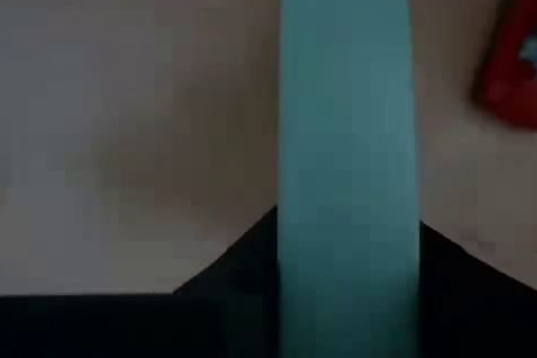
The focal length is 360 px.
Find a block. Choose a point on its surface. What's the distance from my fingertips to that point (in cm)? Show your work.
Where the fingertips would meet: at (335, 219), depth ≈ 10.9 cm
Block: at (345, 251), depth ≈ 6.6 cm
Ahead = object depth - fingertip depth = 6.6 - 10.9 = -4.3 cm
Right of the fingertips ≈ -0.2 cm
Down from the fingertips ≈ -0.1 cm
Distance = √(ahead² + right² + down²) = √((-4.3)² + (-0.2)² + (-0.1)²) = 4.3 cm
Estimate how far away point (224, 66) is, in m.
0.124
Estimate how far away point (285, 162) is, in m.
0.069
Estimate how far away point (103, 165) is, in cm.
11.9
